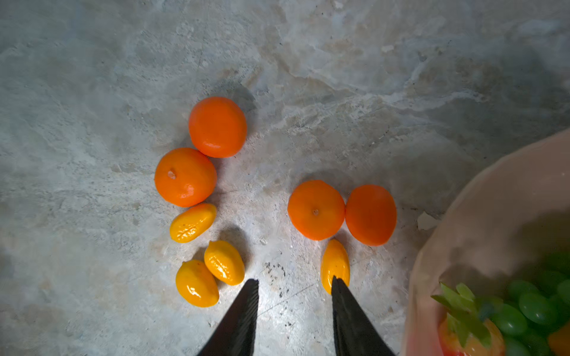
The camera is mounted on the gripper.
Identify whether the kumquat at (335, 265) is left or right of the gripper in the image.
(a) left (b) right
b
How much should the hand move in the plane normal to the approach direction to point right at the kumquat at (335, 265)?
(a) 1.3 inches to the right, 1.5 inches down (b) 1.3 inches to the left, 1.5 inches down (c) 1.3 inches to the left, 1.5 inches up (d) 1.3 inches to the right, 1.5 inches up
a
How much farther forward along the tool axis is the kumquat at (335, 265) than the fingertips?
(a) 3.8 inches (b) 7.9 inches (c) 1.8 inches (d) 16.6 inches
c
